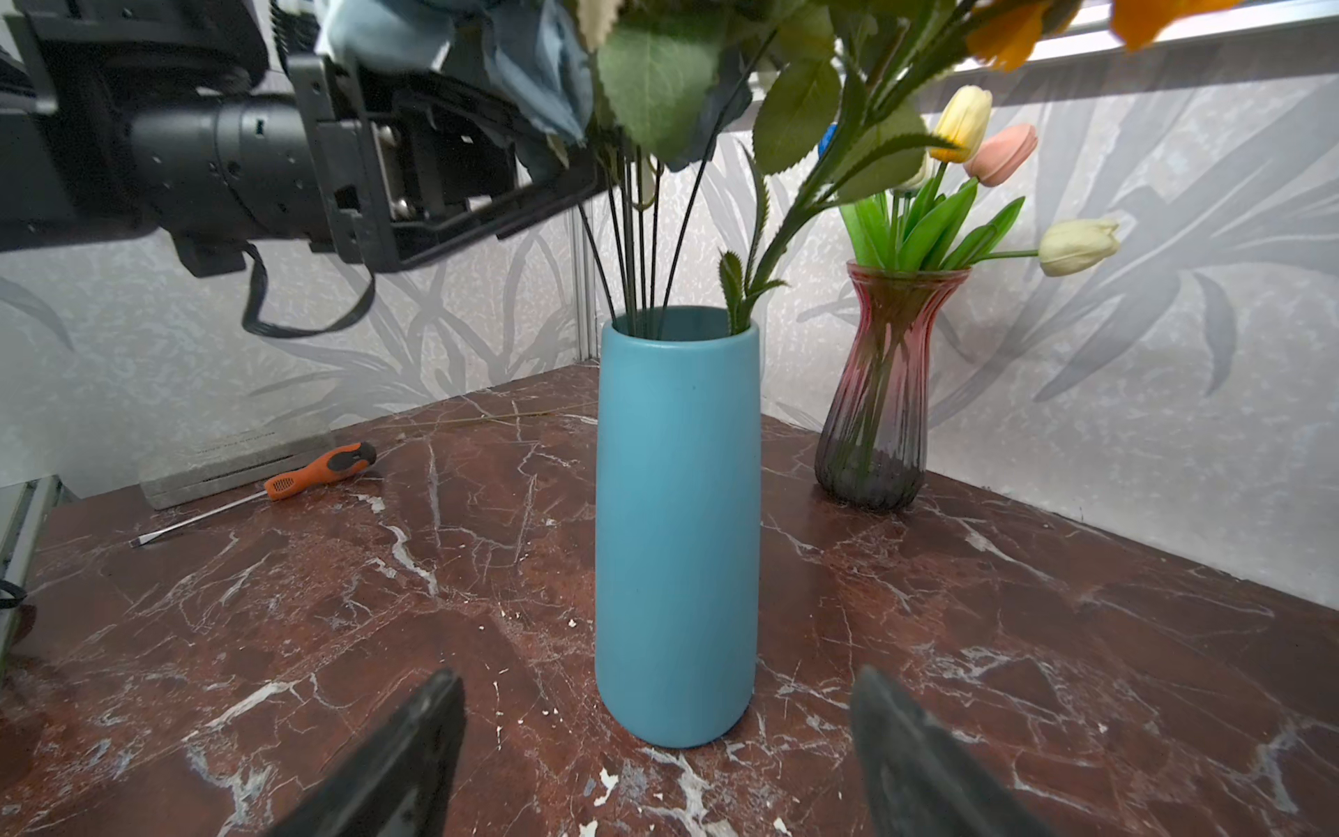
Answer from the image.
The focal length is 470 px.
Measured across, the blue vase at pixel (681, 390) comes to 8.1 cm.
The blue vase at pixel (681, 390) lies at roughly 19.3 cm from the camera.
Measured end to end, the blue vase at pixel (681, 390) is approximately 22.5 cm.
Measured from the camera, the screwdriver at pixel (346, 460) is 51.3 cm away.
